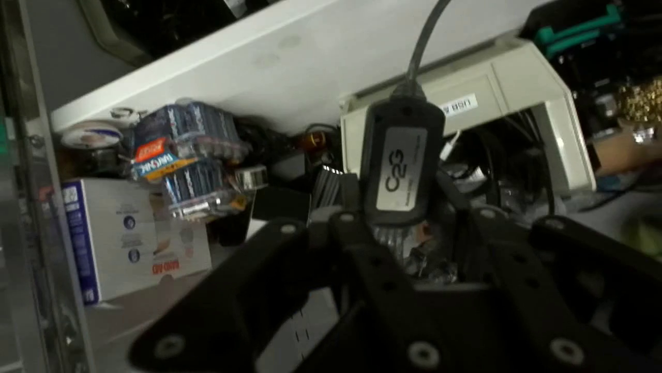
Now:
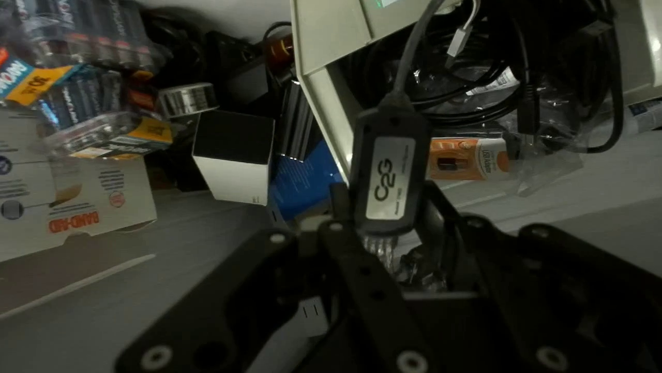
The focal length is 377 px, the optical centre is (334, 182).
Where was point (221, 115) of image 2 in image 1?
[270, 190]
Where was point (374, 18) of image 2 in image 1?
hidden
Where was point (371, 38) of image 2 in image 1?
hidden
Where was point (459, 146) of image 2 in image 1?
hidden
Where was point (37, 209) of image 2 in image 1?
[147, 255]
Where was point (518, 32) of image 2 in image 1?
[486, 149]
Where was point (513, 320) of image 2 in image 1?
on the gripper
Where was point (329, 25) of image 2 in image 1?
hidden
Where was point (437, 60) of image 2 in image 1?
[431, 161]
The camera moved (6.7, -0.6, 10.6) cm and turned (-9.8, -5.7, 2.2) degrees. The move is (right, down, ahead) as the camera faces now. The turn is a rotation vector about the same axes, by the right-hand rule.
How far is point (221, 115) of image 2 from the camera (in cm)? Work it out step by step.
Match in image 1: (270, 190)
Lens distortion: small
With the camera's turn undone = (270, 190) rotated by (9.8, 5.7, -2.2) degrees = (307, 127)
Shift in x = 307 − 221 = 86 px
Pixels from centre = 307 − 334 = -27 px
Depth = (focal length × move right − pixels from centre × move ahead) / shift = (377 × 6.7 − (-27) × 10.6) / 86 = (2525.9 − (-286.2)) / 86 = 2812.1 / 86 = 32.7 cm
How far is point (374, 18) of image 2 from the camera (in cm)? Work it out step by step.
Match in image 1: hidden, so can't triangulate
Depth ≈ 23.0 cm
